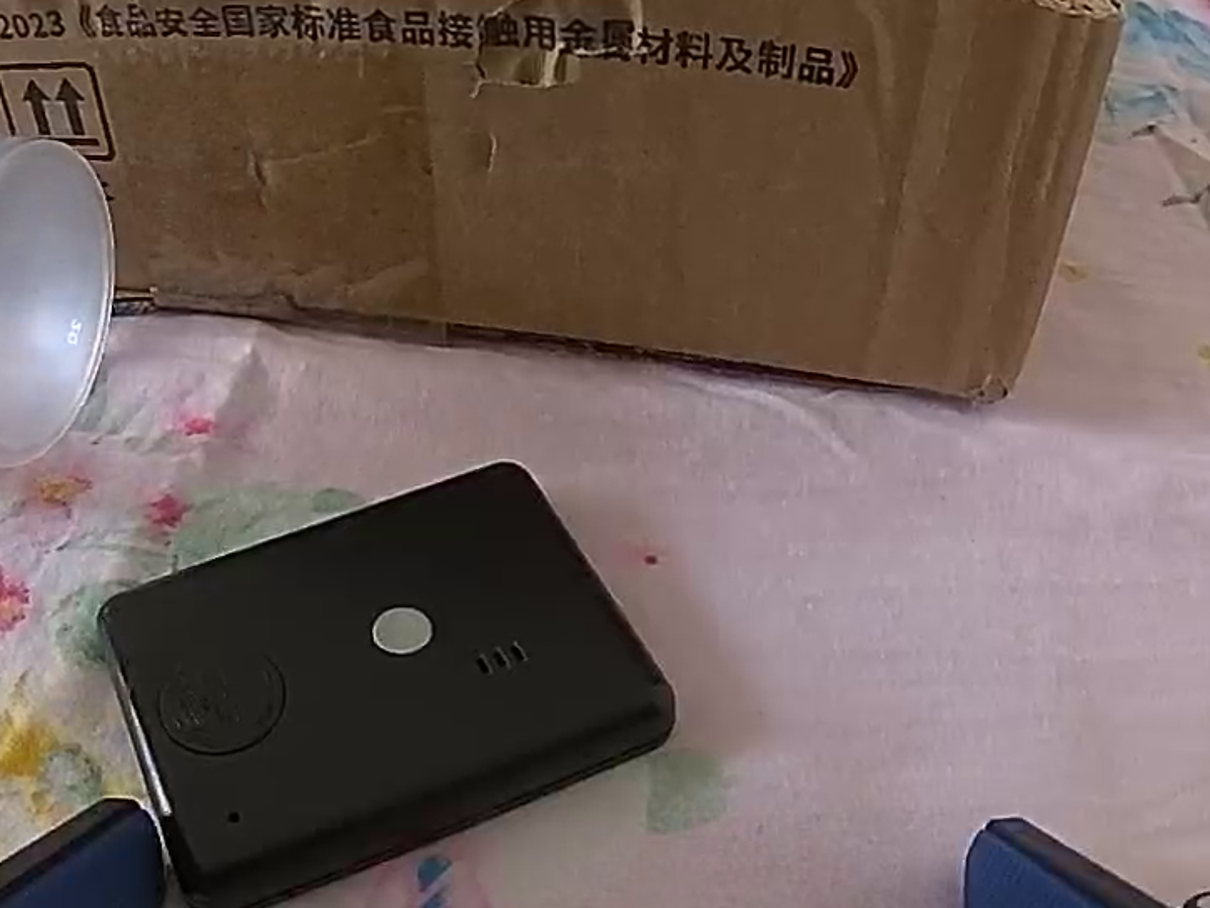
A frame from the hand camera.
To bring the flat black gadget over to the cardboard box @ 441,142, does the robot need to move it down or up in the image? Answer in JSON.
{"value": "up"}

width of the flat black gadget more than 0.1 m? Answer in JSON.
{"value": false}

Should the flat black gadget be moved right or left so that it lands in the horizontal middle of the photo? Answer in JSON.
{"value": "right"}

